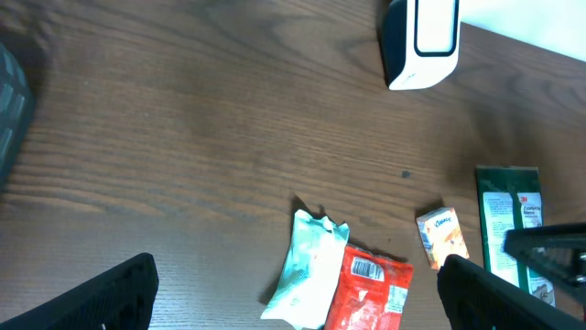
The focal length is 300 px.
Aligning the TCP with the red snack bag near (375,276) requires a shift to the right.
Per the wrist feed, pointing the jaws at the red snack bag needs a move down.
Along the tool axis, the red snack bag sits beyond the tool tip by 197 mm.
